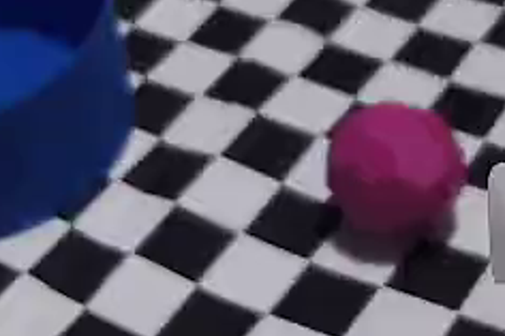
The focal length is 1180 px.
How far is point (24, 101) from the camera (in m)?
0.274
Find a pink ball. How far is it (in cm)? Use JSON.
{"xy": [399, 172], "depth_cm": 27.0}
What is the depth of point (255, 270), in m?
0.280
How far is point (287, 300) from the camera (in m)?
0.271
